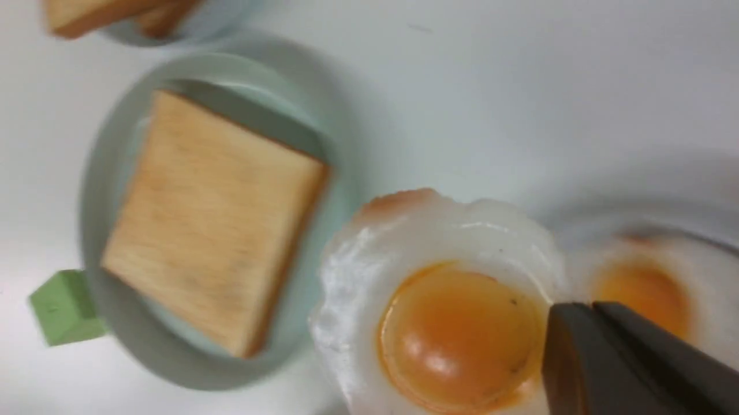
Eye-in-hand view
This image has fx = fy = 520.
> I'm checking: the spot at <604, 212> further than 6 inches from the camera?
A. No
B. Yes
B.
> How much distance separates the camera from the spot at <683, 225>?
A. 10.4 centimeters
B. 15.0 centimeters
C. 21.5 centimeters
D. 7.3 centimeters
C.
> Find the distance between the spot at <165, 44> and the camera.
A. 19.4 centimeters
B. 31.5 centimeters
B.
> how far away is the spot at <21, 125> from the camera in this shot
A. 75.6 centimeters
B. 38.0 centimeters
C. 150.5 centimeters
B.
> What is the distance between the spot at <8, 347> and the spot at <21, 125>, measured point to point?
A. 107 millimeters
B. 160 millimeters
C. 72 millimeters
B.
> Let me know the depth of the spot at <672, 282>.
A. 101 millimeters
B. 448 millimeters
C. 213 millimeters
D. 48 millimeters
C.
